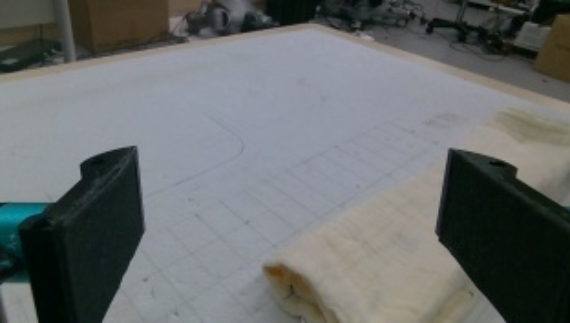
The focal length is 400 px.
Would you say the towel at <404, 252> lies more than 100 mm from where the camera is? Yes.
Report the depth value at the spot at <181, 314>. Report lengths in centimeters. Approx. 18 cm.
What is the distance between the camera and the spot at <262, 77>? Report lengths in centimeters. Approx. 44 cm.
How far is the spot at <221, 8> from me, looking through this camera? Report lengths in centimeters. Approx. 254 cm.
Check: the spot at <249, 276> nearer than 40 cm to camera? Yes.
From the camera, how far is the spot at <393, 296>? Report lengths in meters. Approx. 0.19 m.
